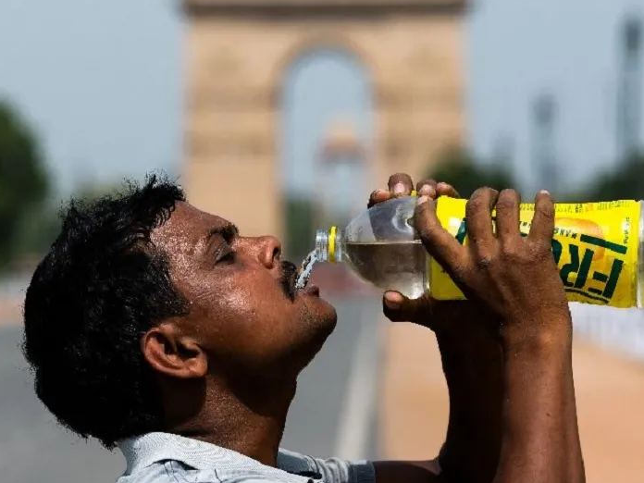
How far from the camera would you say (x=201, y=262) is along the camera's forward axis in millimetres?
2464

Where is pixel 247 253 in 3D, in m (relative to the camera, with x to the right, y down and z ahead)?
(-0.10, 0.02, 2.53)

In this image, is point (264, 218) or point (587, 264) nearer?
point (587, 264)

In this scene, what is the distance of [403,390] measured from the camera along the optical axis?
20.6 m

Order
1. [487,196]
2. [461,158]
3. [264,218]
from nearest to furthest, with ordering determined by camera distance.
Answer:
[487,196] < [461,158] < [264,218]

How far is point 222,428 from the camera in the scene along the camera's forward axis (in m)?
2.45

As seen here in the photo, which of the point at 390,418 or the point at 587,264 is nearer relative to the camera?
the point at 587,264

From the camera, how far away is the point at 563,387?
219 centimetres

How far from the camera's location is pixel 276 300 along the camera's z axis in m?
2.47

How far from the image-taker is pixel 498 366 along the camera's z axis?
2.73m

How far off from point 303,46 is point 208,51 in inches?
161

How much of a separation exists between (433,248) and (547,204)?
150mm

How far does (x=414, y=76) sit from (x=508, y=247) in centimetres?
7717

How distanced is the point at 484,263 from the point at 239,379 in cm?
42

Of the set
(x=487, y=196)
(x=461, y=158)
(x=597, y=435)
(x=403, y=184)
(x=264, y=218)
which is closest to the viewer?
(x=487, y=196)

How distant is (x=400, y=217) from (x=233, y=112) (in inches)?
3024

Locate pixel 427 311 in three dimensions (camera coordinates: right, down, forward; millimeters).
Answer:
(155, 102, 2694)

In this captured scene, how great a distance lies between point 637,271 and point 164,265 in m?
0.70

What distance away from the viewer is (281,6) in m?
79.6

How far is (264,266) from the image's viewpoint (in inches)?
98.9

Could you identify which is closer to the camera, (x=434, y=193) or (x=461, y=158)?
(x=434, y=193)

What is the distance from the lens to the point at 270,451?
8.18 feet

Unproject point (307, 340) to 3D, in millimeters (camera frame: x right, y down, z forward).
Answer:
(-19, 132, 2463)
